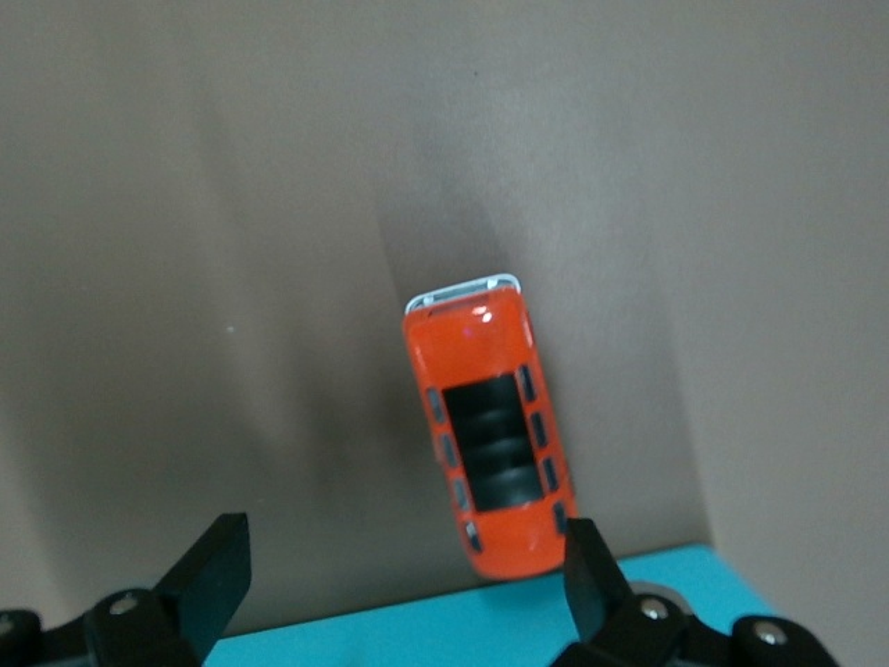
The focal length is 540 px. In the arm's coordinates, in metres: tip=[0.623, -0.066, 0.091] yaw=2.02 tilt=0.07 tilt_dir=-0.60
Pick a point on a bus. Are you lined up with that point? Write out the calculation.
Bus: pixel (486, 435)
Going straight down, the gripper lands at: (435, 429)
Error right in the image ~ 0.023 m
Error up in the image ~ 0.016 m
Image right, in the arm's axes = (cos(yaw), sin(yaw)) = (cos(2.02), sin(2.02)) = (-0.434, 0.901)
Image up, in the arm's axes = (-sin(yaw), cos(yaw)) = (-0.901, -0.434)
Move = error right * image right + error up * image up = 0.023 * (-0.434, 0.901) + 0.016 * (-0.901, -0.434) = (-0.024, 0.014) m
New position = tip + move = (0.623, -0.066) + (-0.024, 0.014) = (0.599, -0.052) m
Length of the move = sqrt((-0.024)**2 + 0.014**2) = 0.028 m
Lined up (within 0.02 m)? 0.028 >= 0.02, so no
